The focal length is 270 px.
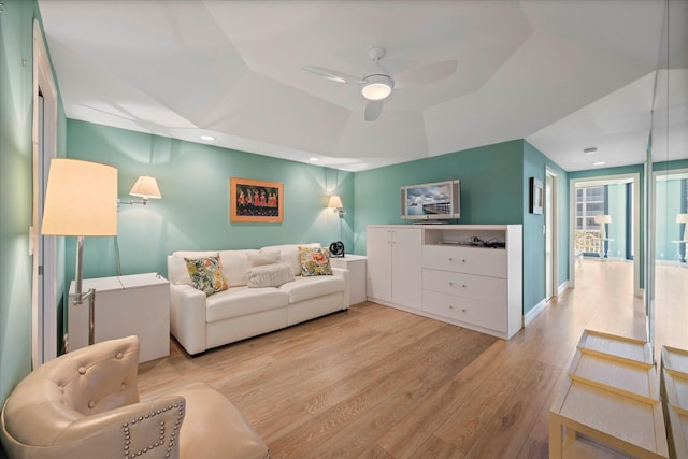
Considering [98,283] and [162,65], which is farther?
[98,283]

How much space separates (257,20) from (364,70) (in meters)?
0.98

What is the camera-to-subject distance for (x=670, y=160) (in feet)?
4.69

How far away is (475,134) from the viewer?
11.2ft

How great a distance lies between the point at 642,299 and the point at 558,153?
2793mm

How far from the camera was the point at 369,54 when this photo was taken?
220cm

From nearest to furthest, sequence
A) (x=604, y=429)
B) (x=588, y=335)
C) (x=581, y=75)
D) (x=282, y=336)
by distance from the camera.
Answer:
(x=604, y=429)
(x=588, y=335)
(x=581, y=75)
(x=282, y=336)

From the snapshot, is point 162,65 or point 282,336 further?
point 282,336

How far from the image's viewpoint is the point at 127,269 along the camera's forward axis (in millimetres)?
3049

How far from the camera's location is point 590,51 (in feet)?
6.68

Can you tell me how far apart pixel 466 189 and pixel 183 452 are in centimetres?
393

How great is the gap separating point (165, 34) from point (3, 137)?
1527 millimetres

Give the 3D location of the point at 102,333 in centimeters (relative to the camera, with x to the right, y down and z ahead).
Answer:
(-209, 90, 237)

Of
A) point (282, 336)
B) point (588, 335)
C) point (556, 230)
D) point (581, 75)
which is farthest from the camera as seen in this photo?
point (556, 230)

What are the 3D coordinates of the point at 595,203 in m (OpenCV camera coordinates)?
(8.60, -0.88, 9.34)

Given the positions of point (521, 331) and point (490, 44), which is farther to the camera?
point (521, 331)

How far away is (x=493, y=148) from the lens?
3559 millimetres

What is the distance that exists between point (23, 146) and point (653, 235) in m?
3.84

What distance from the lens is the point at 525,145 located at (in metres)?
3.38

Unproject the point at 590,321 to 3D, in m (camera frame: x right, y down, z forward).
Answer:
(3.16, 1.18, 3.49)

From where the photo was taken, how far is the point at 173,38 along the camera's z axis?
1.99 meters

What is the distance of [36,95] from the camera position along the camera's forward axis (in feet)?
4.35

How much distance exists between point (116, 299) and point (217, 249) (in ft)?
4.53
